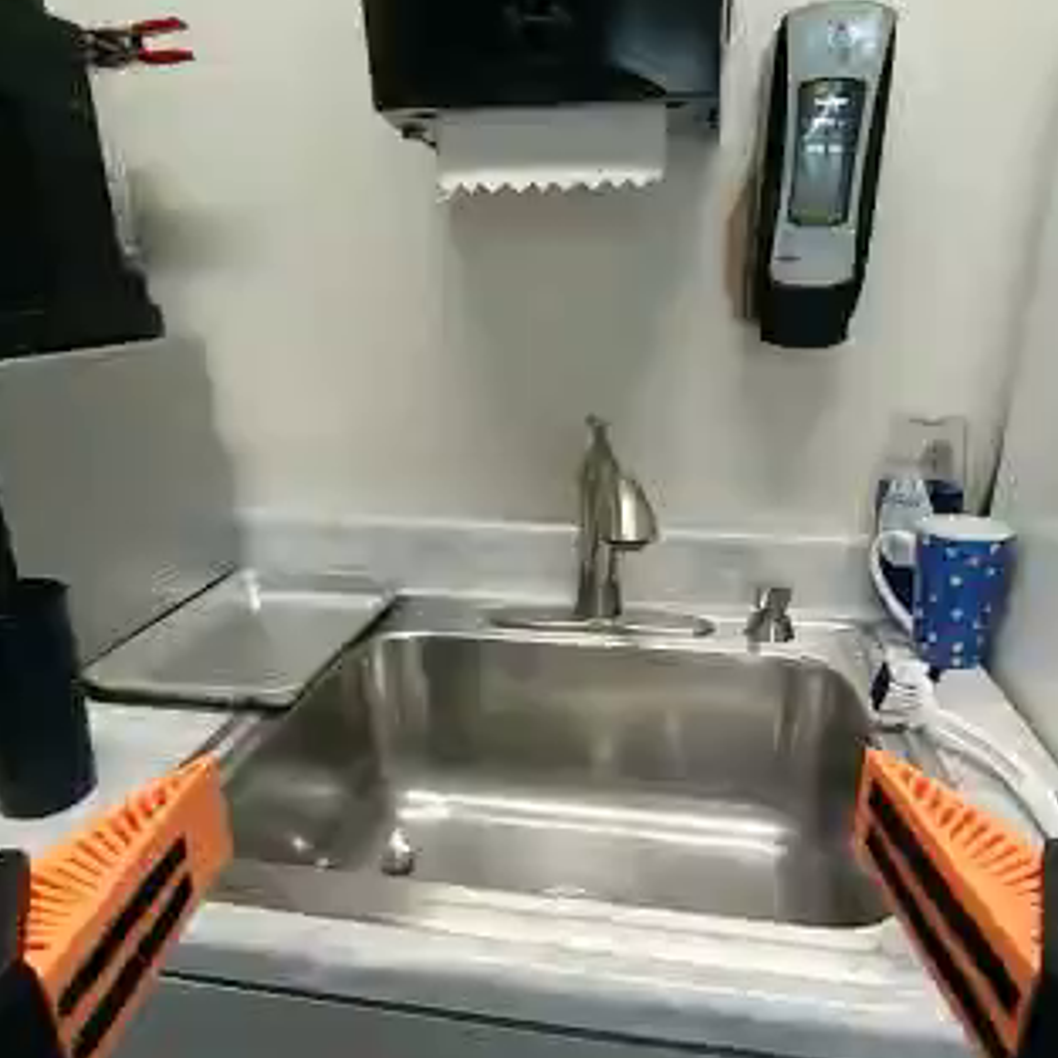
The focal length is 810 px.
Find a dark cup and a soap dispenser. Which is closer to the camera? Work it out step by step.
Dark cup: pixel (18, 701), depth ≈ 58.3 cm
Soap dispenser: pixel (819, 174), depth ≈ 75.6 cm
Depths: 58.3 < 75.6
Closer: dark cup
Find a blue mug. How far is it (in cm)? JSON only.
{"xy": [954, 593], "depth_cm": 79.0}
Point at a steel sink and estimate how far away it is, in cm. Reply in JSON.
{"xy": [589, 765], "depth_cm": 93.4}
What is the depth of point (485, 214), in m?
0.905
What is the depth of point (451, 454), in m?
1.012
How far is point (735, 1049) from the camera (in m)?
0.468
